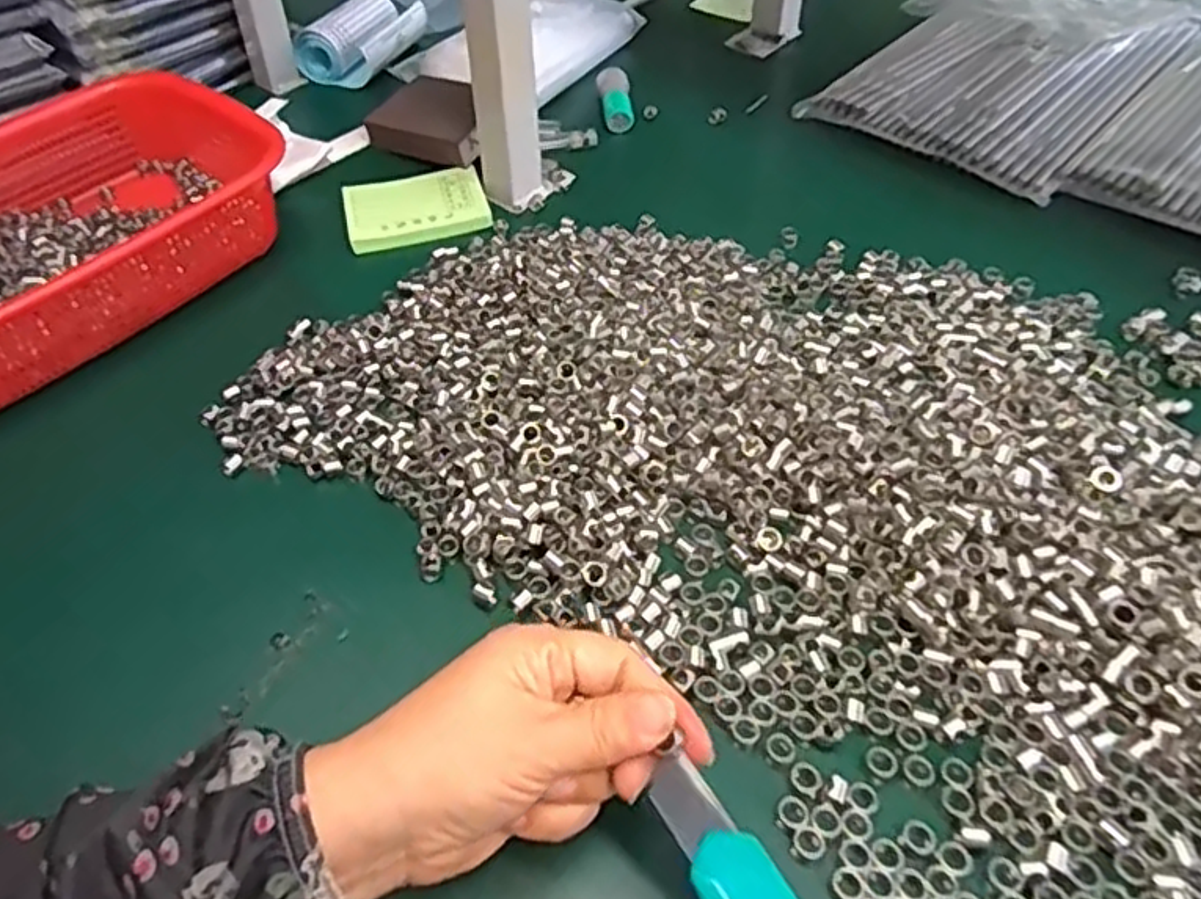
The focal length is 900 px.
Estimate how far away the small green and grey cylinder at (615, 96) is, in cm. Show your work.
Edge pixels: (608, 67), (622, 134)
True size ~ 5.3 cm
Size in pixels = sqrt((622 - 608)**2 + (134 - 67)**2) = 68 px
Distance = focal length * true size / size in pixels = 900 * 5.3 / 68 = 70.1 cm
